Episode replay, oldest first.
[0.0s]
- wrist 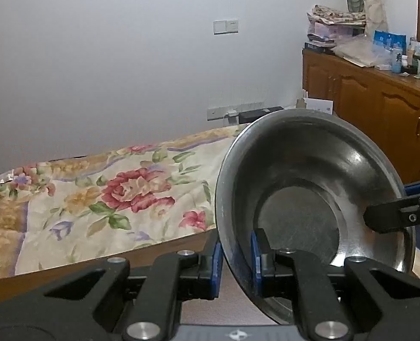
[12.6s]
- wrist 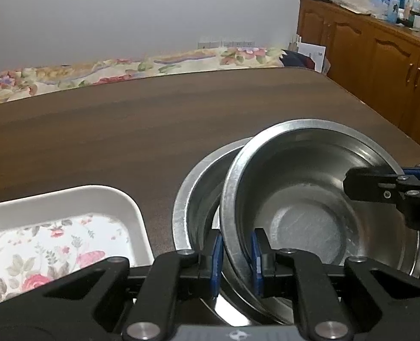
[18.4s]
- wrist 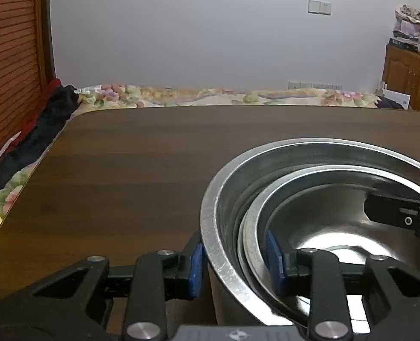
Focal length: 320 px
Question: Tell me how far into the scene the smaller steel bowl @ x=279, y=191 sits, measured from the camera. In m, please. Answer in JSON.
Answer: {"value_m": 0.19}

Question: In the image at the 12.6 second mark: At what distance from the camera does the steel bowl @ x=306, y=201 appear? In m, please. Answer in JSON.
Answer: {"value_m": 0.20}

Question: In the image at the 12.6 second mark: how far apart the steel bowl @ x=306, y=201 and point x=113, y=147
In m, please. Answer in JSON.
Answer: {"value_m": 0.21}

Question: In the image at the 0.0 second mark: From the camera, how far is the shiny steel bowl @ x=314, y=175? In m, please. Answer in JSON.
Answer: {"value_m": 0.21}

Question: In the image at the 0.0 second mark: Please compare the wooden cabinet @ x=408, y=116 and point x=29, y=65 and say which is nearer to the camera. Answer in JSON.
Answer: {"value": "wooden cabinet @ x=408, y=116"}

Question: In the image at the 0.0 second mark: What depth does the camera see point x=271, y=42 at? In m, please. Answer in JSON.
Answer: {"value_m": 2.09}

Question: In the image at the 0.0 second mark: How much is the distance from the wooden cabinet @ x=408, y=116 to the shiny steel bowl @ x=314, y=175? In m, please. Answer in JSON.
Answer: {"value_m": 1.48}

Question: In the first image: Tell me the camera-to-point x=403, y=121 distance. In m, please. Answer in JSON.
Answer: {"value_m": 1.39}

